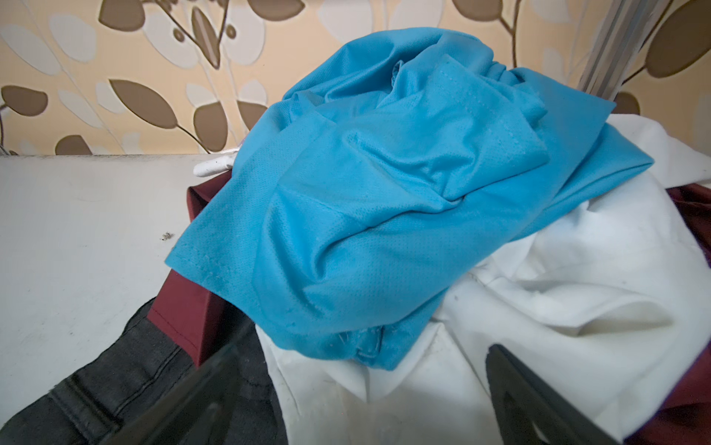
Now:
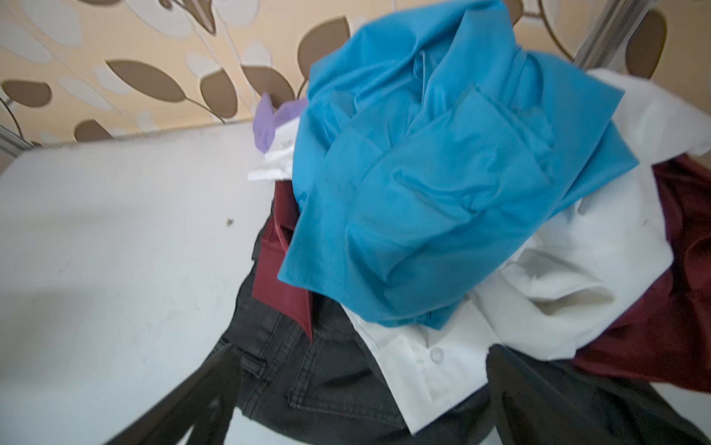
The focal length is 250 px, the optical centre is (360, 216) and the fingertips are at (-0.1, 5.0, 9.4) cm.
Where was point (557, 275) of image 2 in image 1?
[572, 289]
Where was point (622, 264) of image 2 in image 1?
[665, 280]
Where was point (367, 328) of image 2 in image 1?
[285, 371]
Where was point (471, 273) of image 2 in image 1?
[440, 264]
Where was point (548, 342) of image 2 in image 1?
[586, 388]
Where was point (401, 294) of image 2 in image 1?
[332, 288]
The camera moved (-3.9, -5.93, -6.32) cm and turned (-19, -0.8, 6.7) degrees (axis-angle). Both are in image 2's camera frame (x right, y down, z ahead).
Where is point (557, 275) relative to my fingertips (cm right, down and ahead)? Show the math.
In image 1: (572, 289)
Lens distortion: small
With the camera's turn undone = (572, 289) rotated by (19, 0.8, -6.7) degrees = (575, 180)
Disparity in y = 180 - 275 = -95 px
Pixels from centre = 180 - 216 = -36 px
Depth = (focal length * move down - pixels from centre * move ahead) / disparity = (250 * (-5.93) - (-36) * (-6.32)) / (-95) = (-1482.5 - 227.52) / (-95) = -1710.02 / (-95) = 18.0 cm
Right of the camera: about 14.2 cm
Down from the camera: about 4.0 cm
From the fingertips = (right, down, depth) - fingertips = (14.2, 4.0, 18.0) - (-0.1, 5.0, 9.4) = (14.3, -1.0, 8.6) cm
Between the fingers? no
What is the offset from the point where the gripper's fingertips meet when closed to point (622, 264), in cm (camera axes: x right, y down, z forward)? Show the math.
In image 1: (665, 280)
Lens distortion: small
With the camera's turn undone = (665, 280) rotated by (19, 0.8, -6.7) degrees = (673, 160)
Disparity in y = 160 - 264 = -104 px
Pixels from centre = 160 - 216 = -56 px
Depth = (focal length * move down - pixels from centre * move ahead) / disparity = (250 * (-5.93) - (-56) * (-6.32)) / (-104) = (-1482.5 - 353.92) / (-104) = -1836.42 / (-104) = 17.7 cm
Right of the camera: about 18.6 cm
Down from the camera: about 3.2 cm
From the fingertips = (right, down, depth) - fingertips = (18.6, 3.2, 17.7) - (-0.1, 5.0, 9.4) = (18.7, -1.8, 8.3) cm
Between the fingers? no
